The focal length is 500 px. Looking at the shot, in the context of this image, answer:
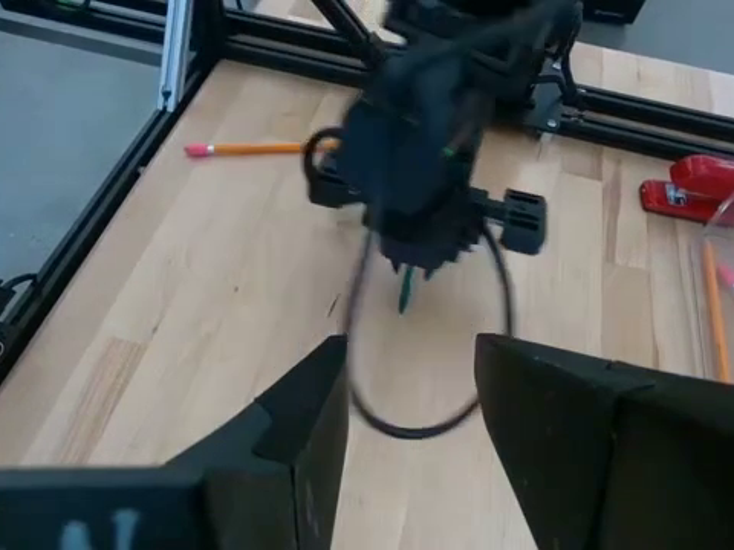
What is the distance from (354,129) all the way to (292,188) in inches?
10.21

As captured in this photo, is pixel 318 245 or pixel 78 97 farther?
pixel 78 97

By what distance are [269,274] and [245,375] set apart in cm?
9.7

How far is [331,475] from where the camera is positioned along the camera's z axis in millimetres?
80

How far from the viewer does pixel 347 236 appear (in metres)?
0.483

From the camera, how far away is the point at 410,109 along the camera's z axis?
0.239m

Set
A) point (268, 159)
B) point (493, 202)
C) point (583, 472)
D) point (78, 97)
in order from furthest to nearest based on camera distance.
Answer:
point (78, 97)
point (268, 159)
point (493, 202)
point (583, 472)

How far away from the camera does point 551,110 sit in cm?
56.4

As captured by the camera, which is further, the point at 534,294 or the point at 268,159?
the point at 268,159

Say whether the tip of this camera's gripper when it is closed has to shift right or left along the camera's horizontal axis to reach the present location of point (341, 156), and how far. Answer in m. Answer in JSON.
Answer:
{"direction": "left", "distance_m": 0.025}

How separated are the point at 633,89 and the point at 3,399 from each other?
0.749 meters

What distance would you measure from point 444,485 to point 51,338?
1.119 feet

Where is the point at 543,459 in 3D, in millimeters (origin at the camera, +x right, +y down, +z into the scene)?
(28, 29, 78)

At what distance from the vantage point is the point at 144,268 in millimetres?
451

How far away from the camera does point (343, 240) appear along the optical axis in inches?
18.87

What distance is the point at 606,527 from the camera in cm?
6.1

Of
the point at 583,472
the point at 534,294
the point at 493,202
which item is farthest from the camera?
the point at 534,294

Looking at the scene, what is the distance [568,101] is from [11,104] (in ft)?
5.821

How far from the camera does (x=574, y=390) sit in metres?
0.069

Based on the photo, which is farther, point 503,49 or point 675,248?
point 675,248

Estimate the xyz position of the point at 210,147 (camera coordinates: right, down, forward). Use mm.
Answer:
(-166, -135, 524)

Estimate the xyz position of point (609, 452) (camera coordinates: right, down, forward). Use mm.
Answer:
(30, 22, 61)

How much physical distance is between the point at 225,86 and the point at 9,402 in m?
0.395

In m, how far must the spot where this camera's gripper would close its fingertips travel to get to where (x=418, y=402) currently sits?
0.307

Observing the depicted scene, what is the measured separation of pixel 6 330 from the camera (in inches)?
15.78

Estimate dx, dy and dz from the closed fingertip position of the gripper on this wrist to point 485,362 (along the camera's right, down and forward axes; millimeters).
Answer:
(14, 0, -5)

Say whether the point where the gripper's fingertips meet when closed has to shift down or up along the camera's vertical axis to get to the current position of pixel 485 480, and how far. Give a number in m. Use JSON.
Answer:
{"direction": "down", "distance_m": 0.138}
